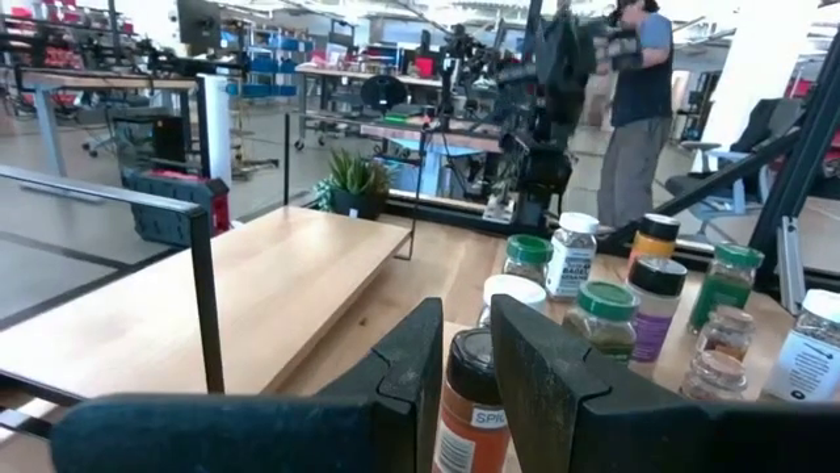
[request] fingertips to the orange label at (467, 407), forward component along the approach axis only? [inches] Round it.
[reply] 3 in
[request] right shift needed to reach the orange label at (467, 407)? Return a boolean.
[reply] True
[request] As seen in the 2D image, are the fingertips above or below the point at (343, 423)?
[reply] Above
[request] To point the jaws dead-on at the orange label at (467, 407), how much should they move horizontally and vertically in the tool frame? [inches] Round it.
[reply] Right by 1 in, then down by 4 in
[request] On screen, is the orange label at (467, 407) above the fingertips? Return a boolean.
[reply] False
